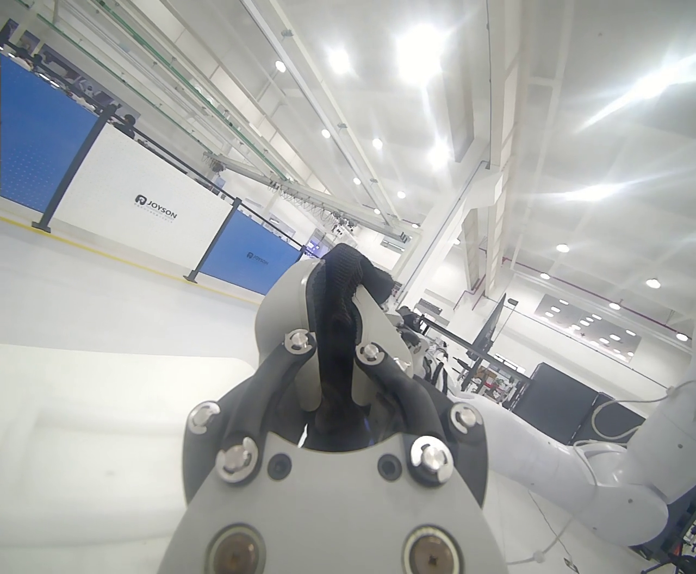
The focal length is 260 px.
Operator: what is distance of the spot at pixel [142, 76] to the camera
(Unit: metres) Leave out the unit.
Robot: 4.579
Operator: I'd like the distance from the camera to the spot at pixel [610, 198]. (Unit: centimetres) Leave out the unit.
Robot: 365.6
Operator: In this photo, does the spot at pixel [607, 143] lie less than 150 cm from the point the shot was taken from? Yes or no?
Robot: No
